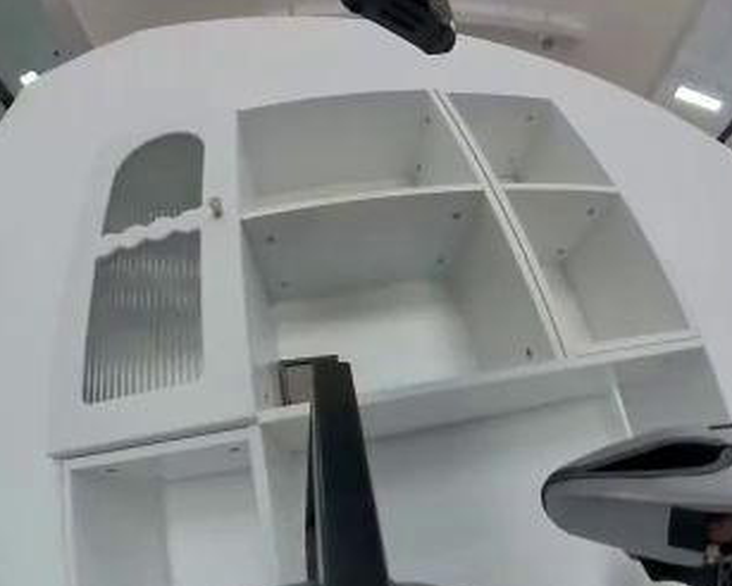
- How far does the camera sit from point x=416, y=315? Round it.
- 0.74 m.
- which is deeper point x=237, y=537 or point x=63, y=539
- Point x=237, y=537.
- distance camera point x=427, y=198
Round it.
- 0.60 m.
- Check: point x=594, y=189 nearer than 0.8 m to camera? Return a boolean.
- True
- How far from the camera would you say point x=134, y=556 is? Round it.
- 0.38 m.
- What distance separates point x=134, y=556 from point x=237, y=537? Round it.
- 0.18 m.
